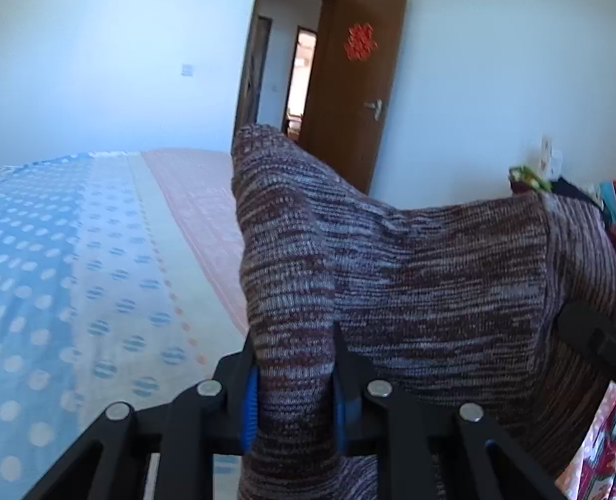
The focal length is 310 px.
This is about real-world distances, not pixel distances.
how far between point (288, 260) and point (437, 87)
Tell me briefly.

Straight line: 222 cm.

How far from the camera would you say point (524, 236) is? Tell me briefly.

Somewhere near 12 cm.

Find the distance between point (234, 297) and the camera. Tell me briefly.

About 43 cm.

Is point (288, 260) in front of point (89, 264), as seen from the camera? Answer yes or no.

yes

